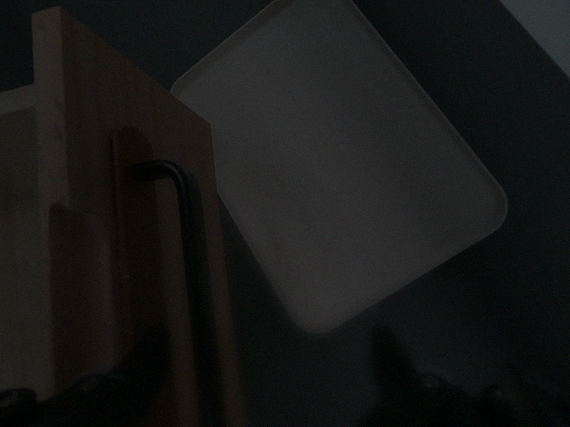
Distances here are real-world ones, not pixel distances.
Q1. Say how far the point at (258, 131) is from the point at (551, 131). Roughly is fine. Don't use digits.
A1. Thirty-three centimetres.

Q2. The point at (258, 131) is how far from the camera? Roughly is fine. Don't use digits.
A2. Forty-four centimetres.

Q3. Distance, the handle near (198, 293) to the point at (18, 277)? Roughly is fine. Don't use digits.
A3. Nineteen centimetres.

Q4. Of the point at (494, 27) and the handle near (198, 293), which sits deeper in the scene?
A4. The point at (494, 27).

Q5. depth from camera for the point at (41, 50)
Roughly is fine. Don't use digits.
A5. Fourteen centimetres.

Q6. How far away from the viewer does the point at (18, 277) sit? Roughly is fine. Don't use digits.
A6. Twenty-six centimetres.

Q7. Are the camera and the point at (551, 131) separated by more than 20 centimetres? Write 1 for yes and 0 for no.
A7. 1

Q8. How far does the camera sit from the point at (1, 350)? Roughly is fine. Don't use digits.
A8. Twenty-five centimetres.

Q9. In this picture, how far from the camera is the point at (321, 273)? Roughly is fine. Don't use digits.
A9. Forty-one centimetres.

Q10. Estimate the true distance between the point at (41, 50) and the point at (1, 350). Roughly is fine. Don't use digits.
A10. Twenty-three centimetres.

